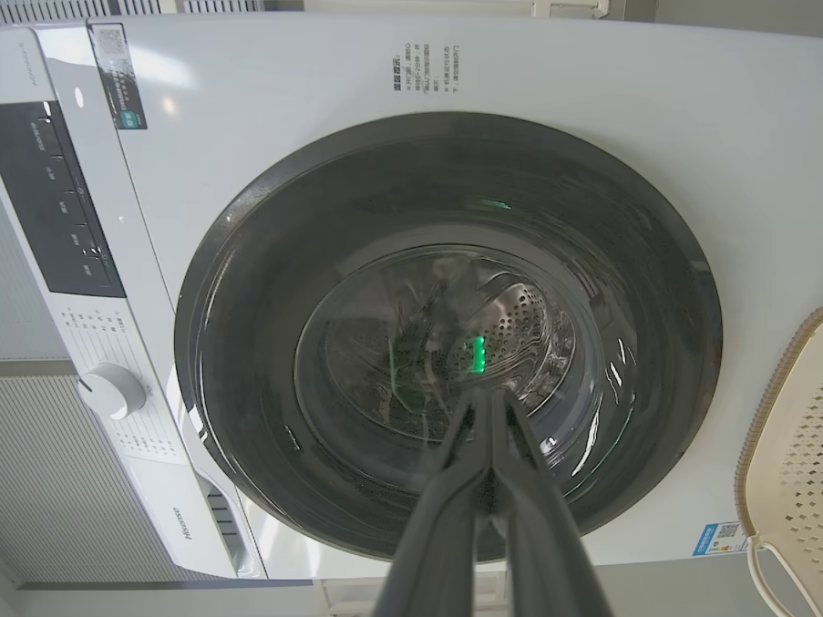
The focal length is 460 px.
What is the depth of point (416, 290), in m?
0.42
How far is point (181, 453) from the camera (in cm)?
44.2
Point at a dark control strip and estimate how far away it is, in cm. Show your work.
Pixel: (45, 200)
Endpoints: (15, 103), (85, 295)
Apparent size = √((85 - 15)² + (295 - 103)²) = 204 px
Real size ≈ 14.2 cm
Distance from the camera = focal length × real size / apparent size = 460 × 14.2 / 204 = 32.0 cm
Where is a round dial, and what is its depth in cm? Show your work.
Pixel: (111, 391)
Endpoints: (95, 367), (127, 415)
Apparent size = √((127 - 95)² + (415 - 367)²) = 58 px
Real size ≈ 4.9 cm
Distance from the camera = focal length × real size / apparent size = 460 × 4.9 / 58 = 38.9 cm
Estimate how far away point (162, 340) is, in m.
0.38
